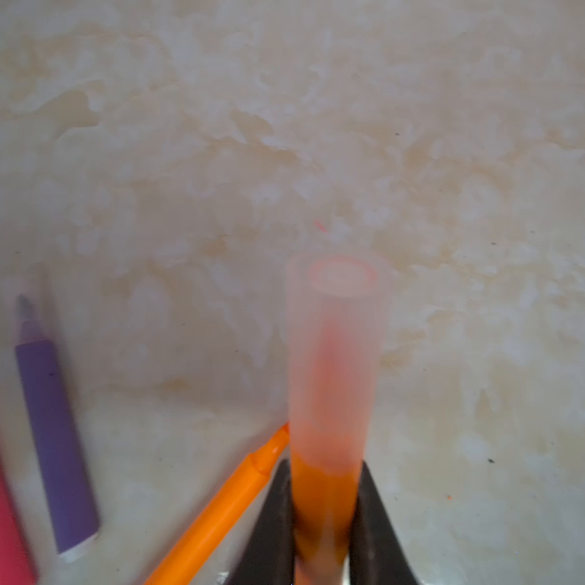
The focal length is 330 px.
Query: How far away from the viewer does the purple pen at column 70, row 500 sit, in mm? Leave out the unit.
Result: 151
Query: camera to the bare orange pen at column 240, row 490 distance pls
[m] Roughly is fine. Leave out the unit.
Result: 0.15
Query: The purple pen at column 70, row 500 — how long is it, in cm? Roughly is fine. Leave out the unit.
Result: 13
